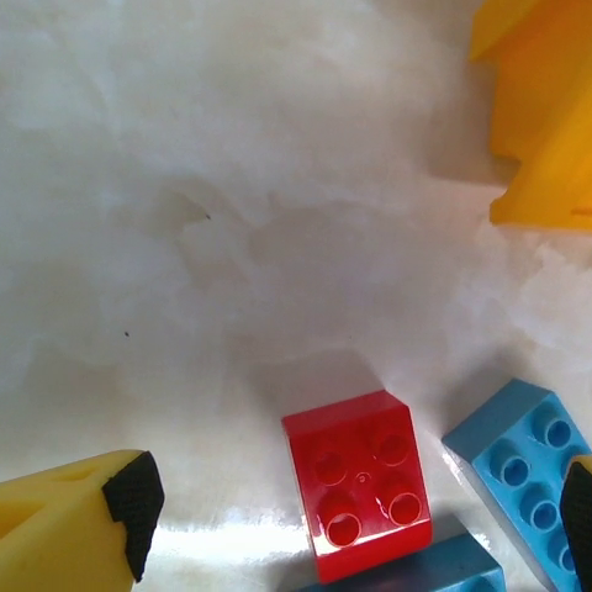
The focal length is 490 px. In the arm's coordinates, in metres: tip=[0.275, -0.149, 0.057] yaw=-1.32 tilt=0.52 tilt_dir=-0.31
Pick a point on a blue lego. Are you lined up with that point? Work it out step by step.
Blue lego: at (518, 440)
Going straight down, the gripper lands at: (328, 437)
Offset right in the picture ≈ 0.054 m
Offset up in the picture ≈ -0.004 m
Picture right, in the arm's axes = (cos(yaw), sin(yaw)) = (cos(-1.32), sin(-1.32)) = (0.248, -0.969)
Picture up, in the arm's axes = (-sin(yaw), cos(yaw)) = (0.969, 0.248)
Move = offset right × picture right + offset up × picture up = 0.054 × (0.248, -0.969) + (-0.004) × (0.969, 0.248) = (0.010, -0.053) m
Goal = tip + move = (0.275, -0.149) + (0.010, -0.053) = (0.285, -0.202) m
Length of the move = √(0.010² + (-0.053)²) = 0.054 m
Lined up (within 0.02 m)? 0.054 ≥ 0.02, so no
